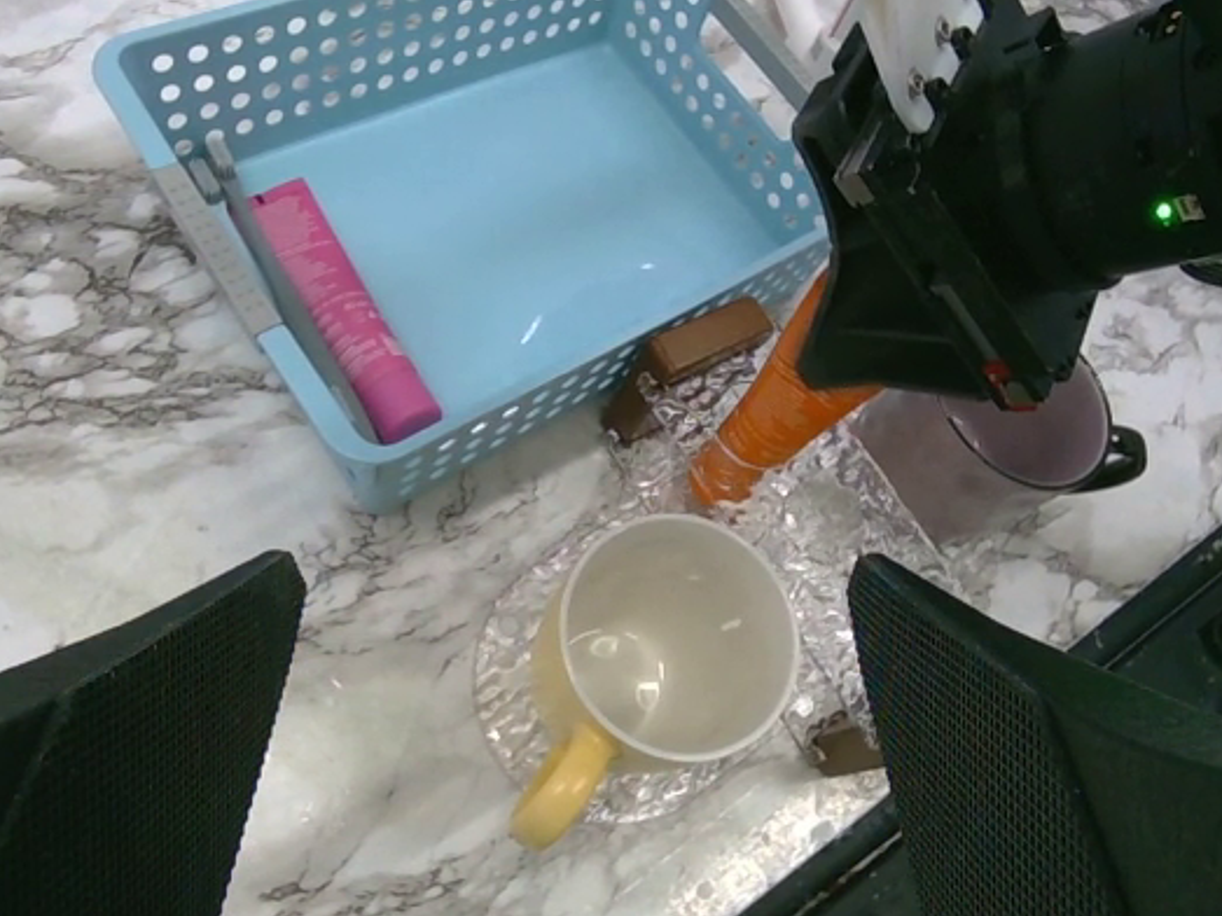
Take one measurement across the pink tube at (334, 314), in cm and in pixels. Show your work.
True span ~ 2.7 cm
Edge pixels: (315, 326), (371, 295)
Span in the image = sqrt((371 - 315)**2 + (326 - 295)**2) = 64 px
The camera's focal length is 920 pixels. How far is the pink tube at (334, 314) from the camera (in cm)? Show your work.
Distance from the camera = focal length * true span / span in the image = 920 * 2.7 / 64 = 38.8 cm
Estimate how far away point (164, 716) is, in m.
0.106
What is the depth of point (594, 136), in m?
0.507
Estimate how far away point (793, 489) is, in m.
0.449
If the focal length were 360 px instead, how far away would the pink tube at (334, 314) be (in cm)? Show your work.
Distance from the camera = focal length * true span / span in the image = 360 * 2.7 / 64 = 15.2 cm
